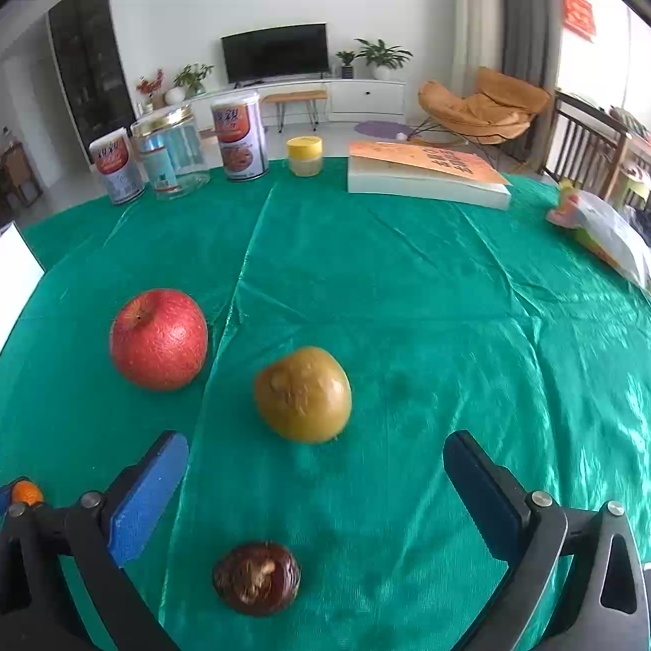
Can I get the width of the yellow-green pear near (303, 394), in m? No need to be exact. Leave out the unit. 0.05
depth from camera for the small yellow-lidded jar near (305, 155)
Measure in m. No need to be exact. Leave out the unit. 0.34
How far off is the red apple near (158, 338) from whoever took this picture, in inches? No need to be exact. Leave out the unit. 6
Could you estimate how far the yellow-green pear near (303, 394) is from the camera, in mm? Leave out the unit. 147
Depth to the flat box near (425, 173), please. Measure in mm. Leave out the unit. 312
